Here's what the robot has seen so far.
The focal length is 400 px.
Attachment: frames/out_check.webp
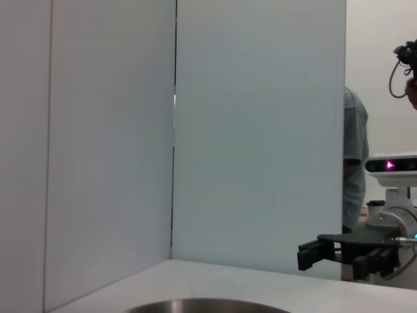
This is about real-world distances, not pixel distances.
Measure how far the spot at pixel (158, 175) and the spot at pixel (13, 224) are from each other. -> 40.5 centimetres.
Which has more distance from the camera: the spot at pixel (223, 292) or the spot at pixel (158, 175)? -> The spot at pixel (158, 175).
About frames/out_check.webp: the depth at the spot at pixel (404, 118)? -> 216.8 centimetres.
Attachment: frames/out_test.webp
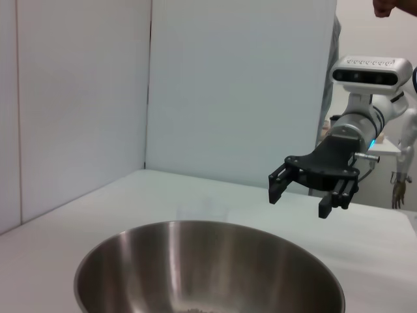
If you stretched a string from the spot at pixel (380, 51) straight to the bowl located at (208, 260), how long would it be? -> 209.0 centimetres.
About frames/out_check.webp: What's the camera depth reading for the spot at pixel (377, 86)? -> 220.6 centimetres.
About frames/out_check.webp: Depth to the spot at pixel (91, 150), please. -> 71.8 centimetres.
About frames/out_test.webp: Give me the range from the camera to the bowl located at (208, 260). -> 43.0 centimetres.
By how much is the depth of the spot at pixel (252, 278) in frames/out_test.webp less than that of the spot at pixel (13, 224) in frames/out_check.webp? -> 15.3 centimetres.
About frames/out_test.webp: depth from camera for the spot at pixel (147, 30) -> 91.7 centimetres.
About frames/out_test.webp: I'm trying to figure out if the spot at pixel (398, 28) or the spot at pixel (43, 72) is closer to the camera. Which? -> The spot at pixel (43, 72).
